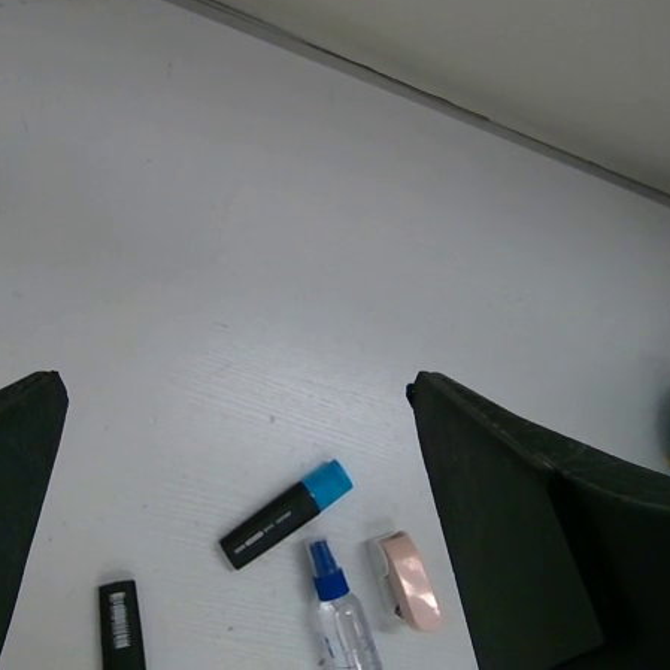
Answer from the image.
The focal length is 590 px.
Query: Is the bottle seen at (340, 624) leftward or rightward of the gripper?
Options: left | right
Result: right
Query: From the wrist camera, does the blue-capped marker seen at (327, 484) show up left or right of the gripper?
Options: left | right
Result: right
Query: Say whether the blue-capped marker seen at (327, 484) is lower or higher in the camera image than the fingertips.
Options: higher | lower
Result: lower
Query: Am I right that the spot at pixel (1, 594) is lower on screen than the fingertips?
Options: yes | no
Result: yes
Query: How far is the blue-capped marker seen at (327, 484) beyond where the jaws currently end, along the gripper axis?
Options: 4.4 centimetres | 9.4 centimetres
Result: 9.4 centimetres
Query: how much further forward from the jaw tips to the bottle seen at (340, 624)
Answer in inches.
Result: 0.3 inches
